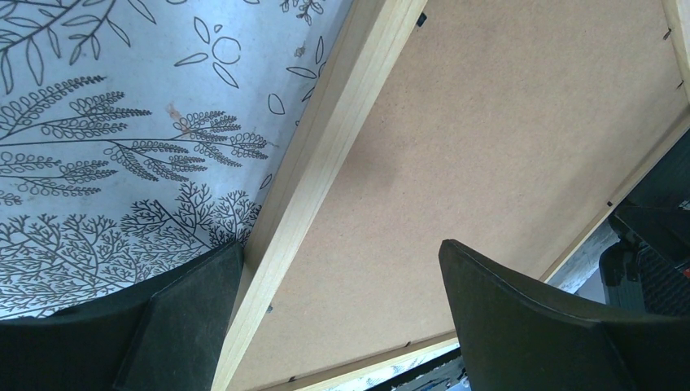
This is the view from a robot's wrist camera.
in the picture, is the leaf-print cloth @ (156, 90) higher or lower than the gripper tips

Higher

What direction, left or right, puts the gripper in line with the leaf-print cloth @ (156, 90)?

Left

